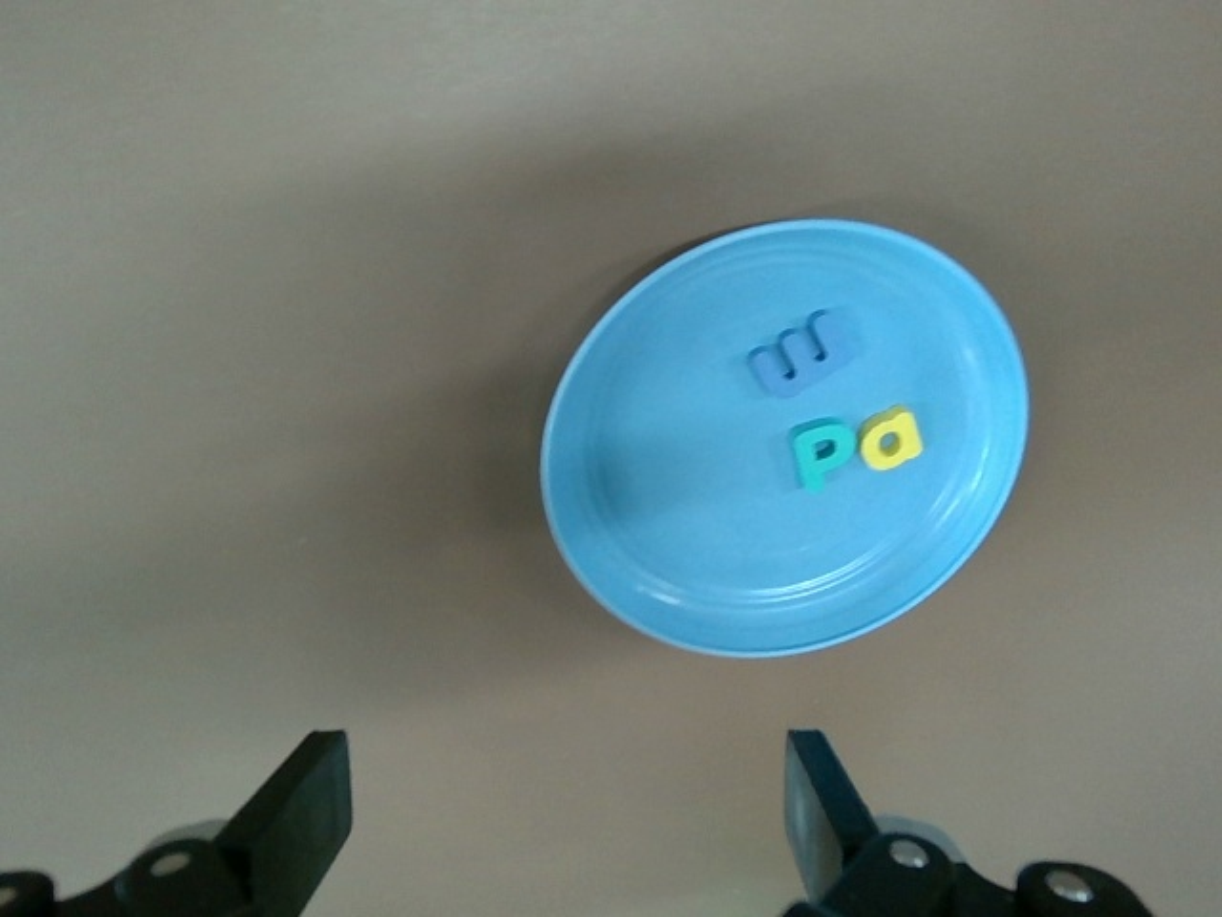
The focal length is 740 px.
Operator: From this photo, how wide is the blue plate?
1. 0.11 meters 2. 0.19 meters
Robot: 2. 0.19 meters
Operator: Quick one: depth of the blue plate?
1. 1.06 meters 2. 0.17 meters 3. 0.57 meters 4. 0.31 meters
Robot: 4. 0.31 meters
